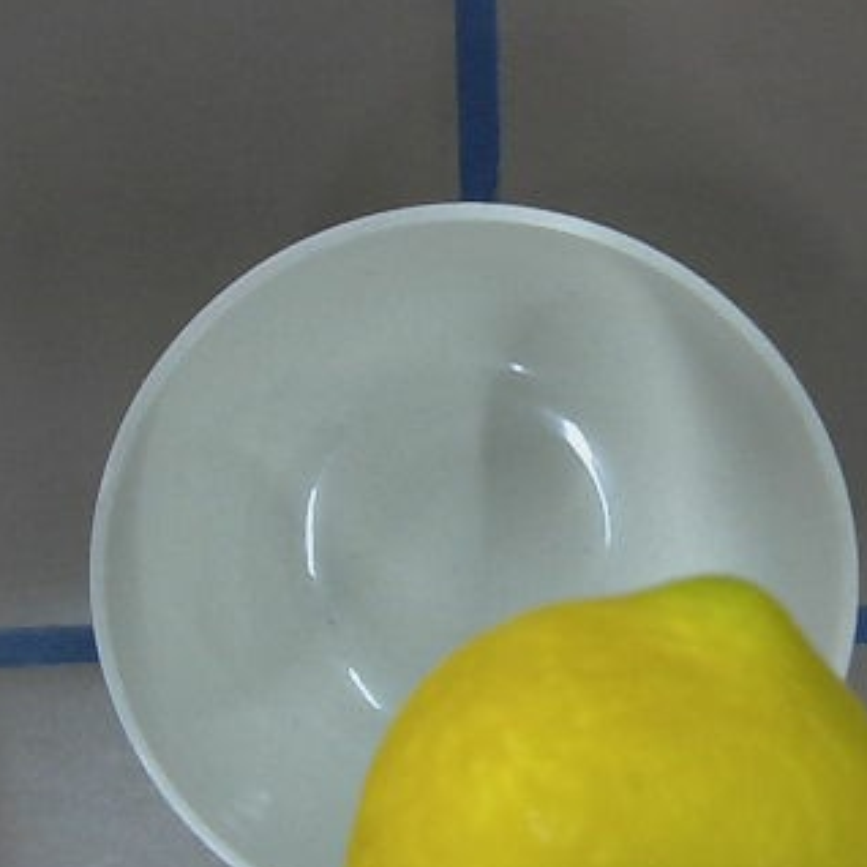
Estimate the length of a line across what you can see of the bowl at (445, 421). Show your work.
Physical size ≈ 14.8 cm
Opposite edges: (108, 685), (777, 353)
Size in pixels = √((777 − 108)² + (685 − 353)²) = 747 px
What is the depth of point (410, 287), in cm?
27.3
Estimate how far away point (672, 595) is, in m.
0.173
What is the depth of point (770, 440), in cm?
25.9
